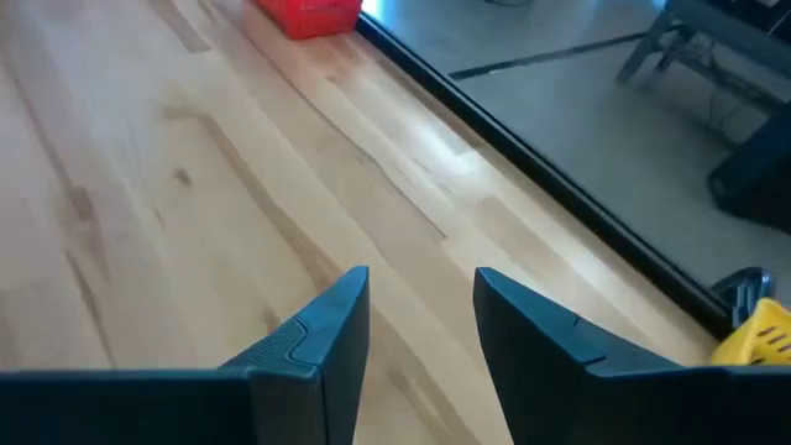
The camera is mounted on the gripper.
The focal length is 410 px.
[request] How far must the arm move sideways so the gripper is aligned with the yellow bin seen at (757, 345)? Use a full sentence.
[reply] Taken left-right from the claw, the yellow bin seen at (757, 345) is located 22.7 cm to the right.
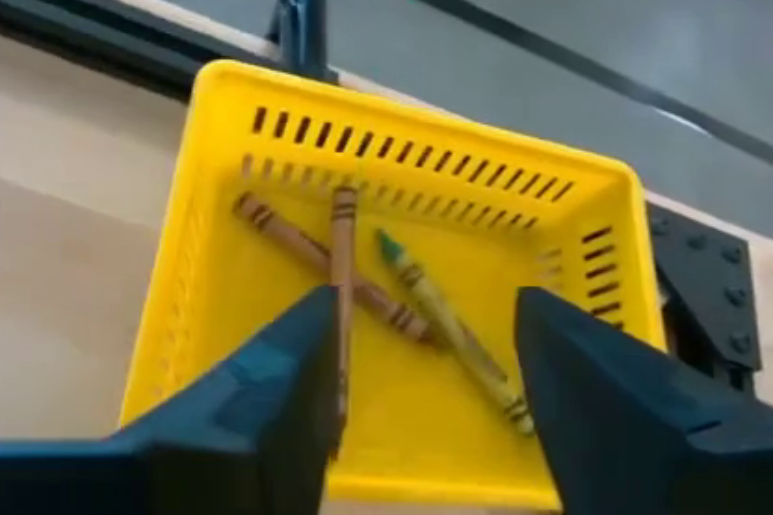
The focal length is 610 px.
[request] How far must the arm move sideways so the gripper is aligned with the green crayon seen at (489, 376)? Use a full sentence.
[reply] Taken left-right from the claw, the green crayon seen at (489, 376) is located 2.6 cm to the right.
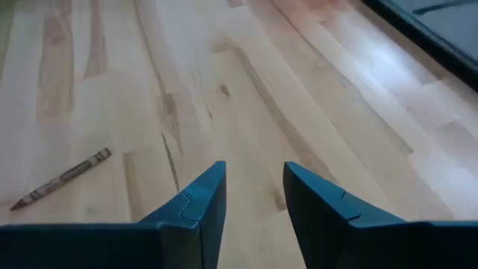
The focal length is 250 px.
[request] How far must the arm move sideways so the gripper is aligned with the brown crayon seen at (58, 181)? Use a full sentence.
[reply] Taken left-right from the claw, the brown crayon seen at (58, 181) is located 18.3 cm to the left.
